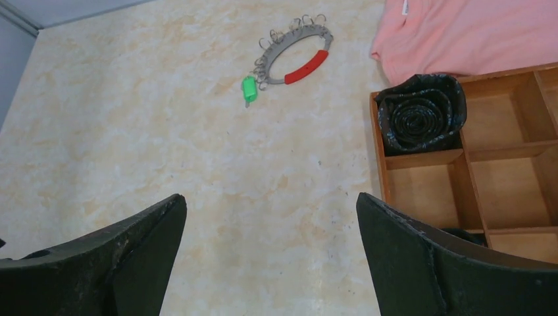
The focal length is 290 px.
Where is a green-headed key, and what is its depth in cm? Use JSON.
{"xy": [249, 89], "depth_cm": 46.4}
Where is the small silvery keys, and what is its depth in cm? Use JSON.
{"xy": [296, 25], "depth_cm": 48.8}
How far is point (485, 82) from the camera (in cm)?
32.6
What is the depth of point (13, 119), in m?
0.639
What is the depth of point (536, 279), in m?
0.048
